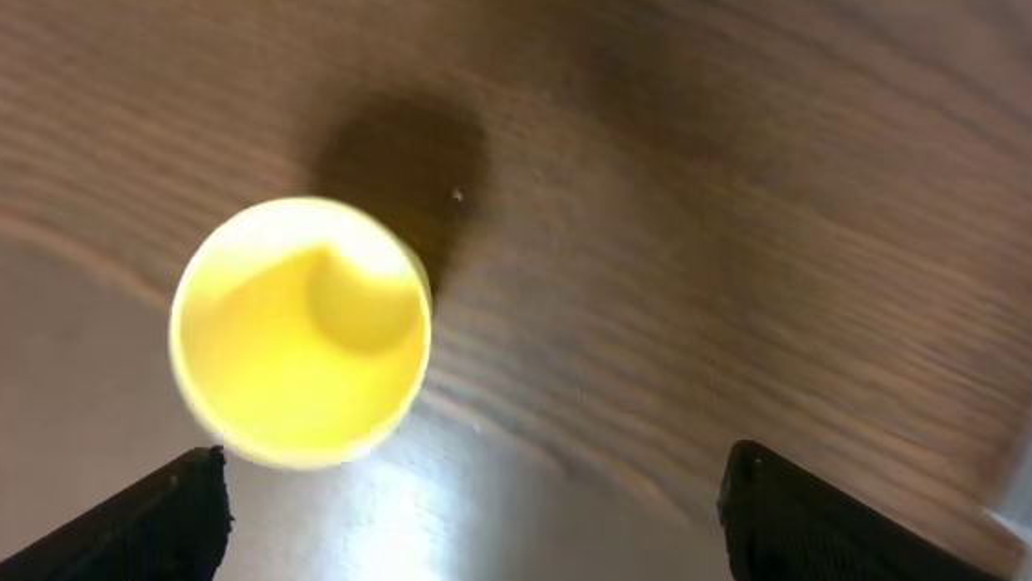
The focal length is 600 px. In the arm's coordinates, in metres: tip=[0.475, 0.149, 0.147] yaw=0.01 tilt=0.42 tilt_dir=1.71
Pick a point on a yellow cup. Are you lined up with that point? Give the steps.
Yellow cup: at (299, 332)
Where the gripper would land: (480, 329)
Gap right in the picture ≈ -0.075 m
Gap up in the picture ≈ -0.001 m
Picture right, in the arm's axes = (cos(yaw), sin(yaw)) = (cos(0.01), sin(0.01)) = (1.000, 0.010)
Picture up, in the arm's axes = (-sin(yaw), cos(yaw)) = (-0.010, 1.000)
Move = gap right * picture right + gap up * picture up = -0.075 * (1.000, 0.010) + (-0.001) * (-0.010, 1.000) = (-0.075, -0.002) m
Goal = tip + move = (0.475, 0.149) + (-0.075, -0.002) = (0.400, 0.147) m
Distance to move = sqrt((-0.075)^2 + (-0.002)^2) = 0.075 m
Lined up (within 0.02 m)? 0.075 >= 0.02, so no
